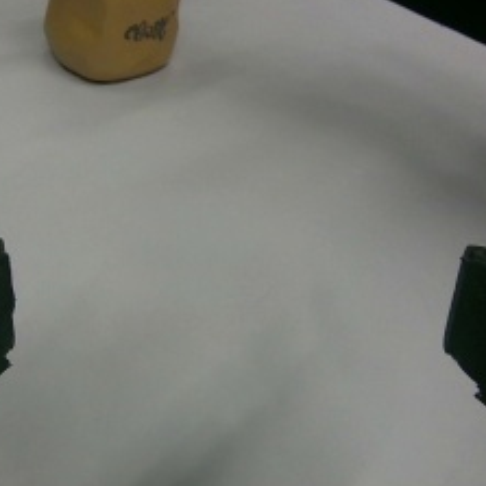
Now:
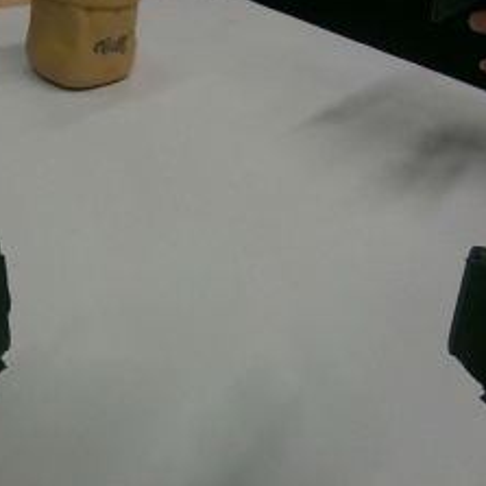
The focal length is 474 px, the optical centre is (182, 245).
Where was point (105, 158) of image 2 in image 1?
[128, 180]
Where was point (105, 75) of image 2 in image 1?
[138, 66]
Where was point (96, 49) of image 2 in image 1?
[128, 35]
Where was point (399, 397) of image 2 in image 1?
out of view
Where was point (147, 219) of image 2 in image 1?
[172, 274]
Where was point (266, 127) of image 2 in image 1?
[329, 140]
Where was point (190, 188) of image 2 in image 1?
[230, 228]
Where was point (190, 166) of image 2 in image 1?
[232, 195]
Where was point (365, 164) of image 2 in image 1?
[449, 197]
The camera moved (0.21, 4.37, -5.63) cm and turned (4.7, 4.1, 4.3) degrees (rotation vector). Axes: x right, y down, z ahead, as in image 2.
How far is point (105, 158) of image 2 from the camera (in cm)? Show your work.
In image 1: (128, 180)
Lens distortion: small
With the camera's turn undone = (128, 180) rotated by (-4.7, -4.1, -4.3) degrees = (91, 224)
Parallax in y = 224 - 158 = 66 px
Pixels from centre = 224 - 245 = -21 px
Depth = (focal length * move down - pixels from centre * move ahead) / parallax = (474 * 4.37 - (-21) * (-5.63)) / 66 = (2071.38 - 118.23) / 66 = 1953.15 / 66 = 29.6 cm
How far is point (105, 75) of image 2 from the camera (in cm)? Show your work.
In image 1: (138, 66)
Lens distortion: small
With the camera's turn undone = (138, 66) rotated by (-4.7, -4.1, -4.3) degrees = (93, 113)
Parallax in y = 113 - 75 = 38 px
Pixels from centre = 113 - 245 = -132 px
Depth = (focal length * move down - pixels from centre * move ahead) / parallax = (474 * 4.37 - (-132) * (-5.63)) / 38 = (2071.38 - 743.16) / 38 = 1328.22 / 38 = 35.0 cm
